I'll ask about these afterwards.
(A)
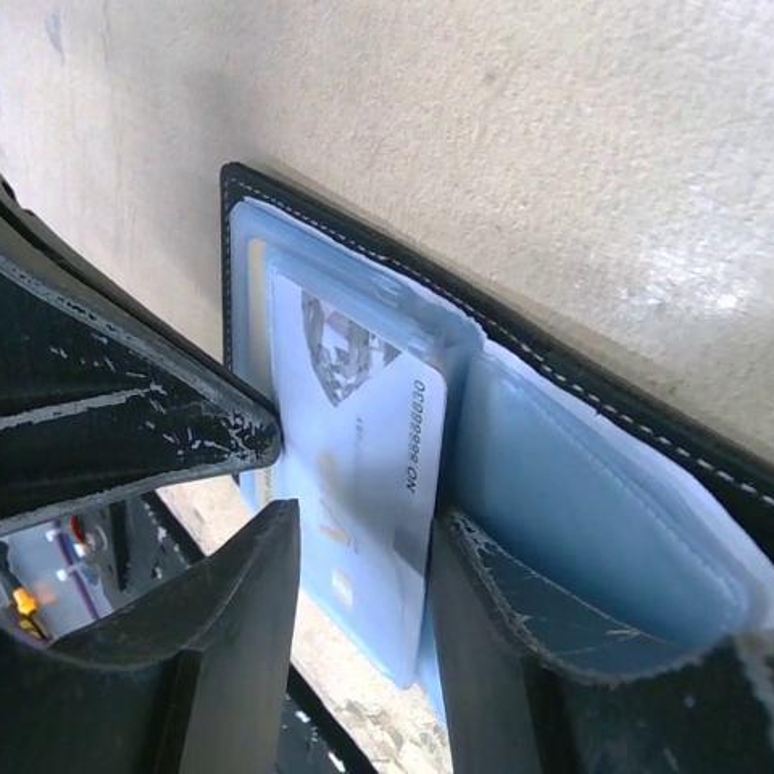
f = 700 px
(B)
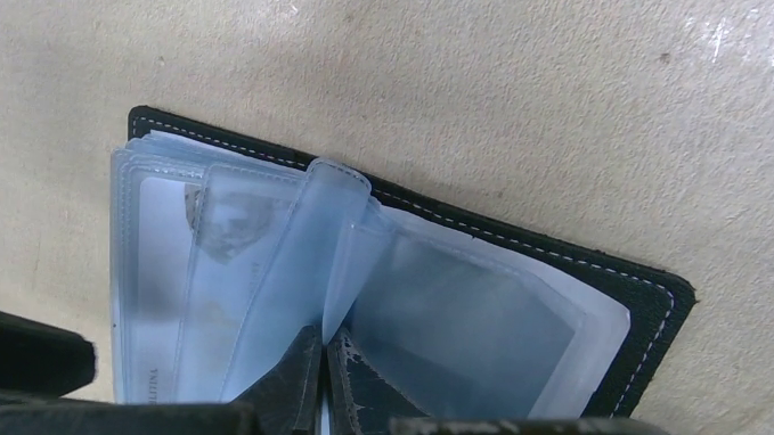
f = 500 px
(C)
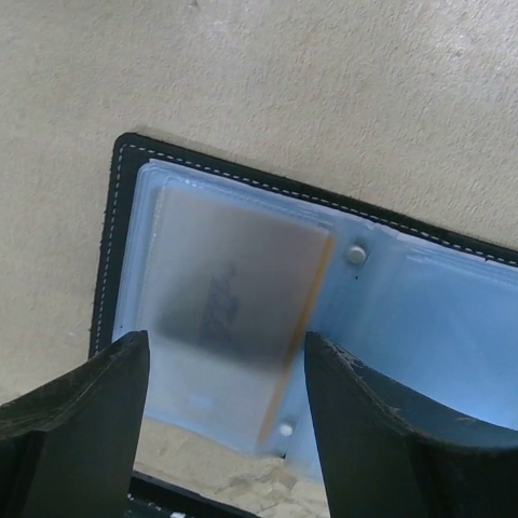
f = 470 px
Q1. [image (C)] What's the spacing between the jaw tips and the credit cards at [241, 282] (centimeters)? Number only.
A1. 2.2

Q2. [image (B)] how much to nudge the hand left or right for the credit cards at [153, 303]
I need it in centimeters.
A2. 5.3 to the left

